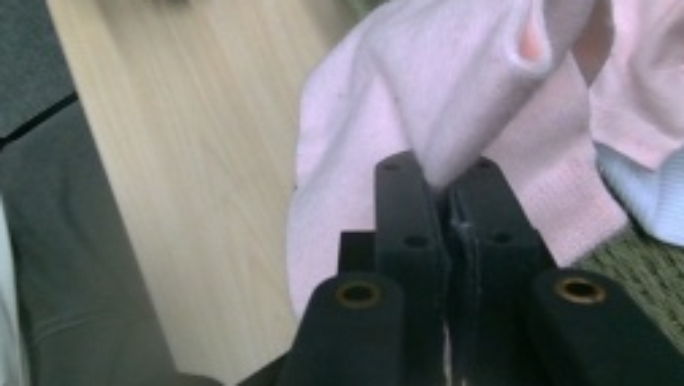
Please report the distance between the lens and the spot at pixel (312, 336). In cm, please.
6.5 centimeters
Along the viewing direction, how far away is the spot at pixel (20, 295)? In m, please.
0.479 meters
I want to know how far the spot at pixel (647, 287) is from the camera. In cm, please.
29.7 centimeters
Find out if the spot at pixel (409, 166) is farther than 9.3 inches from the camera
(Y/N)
N
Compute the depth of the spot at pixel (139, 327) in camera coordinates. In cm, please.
49.3 centimeters
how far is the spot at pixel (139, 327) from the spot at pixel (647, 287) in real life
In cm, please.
38.2 centimeters
